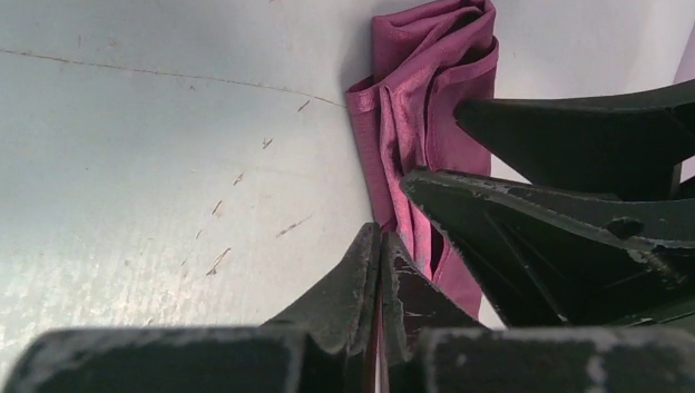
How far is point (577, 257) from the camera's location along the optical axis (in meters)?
0.151

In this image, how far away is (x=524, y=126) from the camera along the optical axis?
0.201 meters

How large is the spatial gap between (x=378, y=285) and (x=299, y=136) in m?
0.088

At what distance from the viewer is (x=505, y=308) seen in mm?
175

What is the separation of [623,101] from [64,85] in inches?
7.41

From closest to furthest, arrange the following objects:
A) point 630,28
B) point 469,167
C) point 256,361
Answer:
point 256,361 → point 469,167 → point 630,28

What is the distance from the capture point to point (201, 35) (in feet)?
0.442

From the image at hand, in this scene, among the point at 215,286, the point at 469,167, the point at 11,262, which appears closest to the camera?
the point at 11,262

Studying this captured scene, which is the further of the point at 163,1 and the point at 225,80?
the point at 225,80

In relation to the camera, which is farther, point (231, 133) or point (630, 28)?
point (630, 28)

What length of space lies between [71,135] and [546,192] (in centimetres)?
13.6

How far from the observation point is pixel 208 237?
160mm

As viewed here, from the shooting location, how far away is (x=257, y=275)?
0.599 ft

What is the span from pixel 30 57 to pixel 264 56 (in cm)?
6.2

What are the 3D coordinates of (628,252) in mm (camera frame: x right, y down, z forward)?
(80, 16, 130)

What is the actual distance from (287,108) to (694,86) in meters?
0.152

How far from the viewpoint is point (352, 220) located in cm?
21.4

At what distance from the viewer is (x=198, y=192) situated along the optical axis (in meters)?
0.152

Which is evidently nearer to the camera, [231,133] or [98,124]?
[98,124]

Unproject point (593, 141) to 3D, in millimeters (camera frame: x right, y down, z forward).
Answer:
(102, -23, 189)

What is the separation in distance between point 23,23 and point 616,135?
0.634ft

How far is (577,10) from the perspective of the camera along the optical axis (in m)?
0.326

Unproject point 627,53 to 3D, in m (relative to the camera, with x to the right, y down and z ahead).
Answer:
(0.284, -0.144, 0.457)
